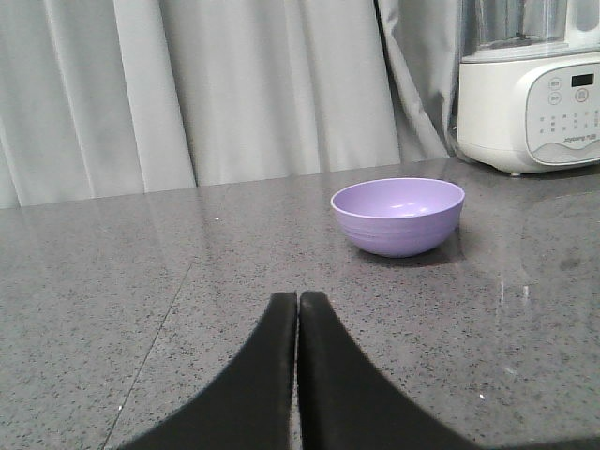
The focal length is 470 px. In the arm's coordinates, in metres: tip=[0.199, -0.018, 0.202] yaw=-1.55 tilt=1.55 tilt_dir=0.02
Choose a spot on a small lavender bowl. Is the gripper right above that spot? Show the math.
Small lavender bowl: at (392, 230)
Going straight down, the gripper lands: below the image
Error right in the image ≈ 0.085 m
Error up in the image ≈ 0.290 m
Image right, in the arm's axes = (cos(yaw), sin(yaw)) = (cos(-1.55), sin(-1.55)) = (0.021, -1.000)
Image up, in the arm's axes = (-sin(yaw), cos(yaw)) = (1.000, 0.021)
Move = error right · image right + error up · image up = 0.085 · (0.021, -1.000) + 0.290 · (1.000, 0.021) = (0.292, -0.079) m
New position = tip + move = (0.199, -0.018) + (0.292, -0.079) = (0.491, -0.097) m
Distance to move = √(0.292² + (-0.079)²) = 0.302 m
Lined up (within 0.02 m)? 0.302 ≥ 0.02, so no
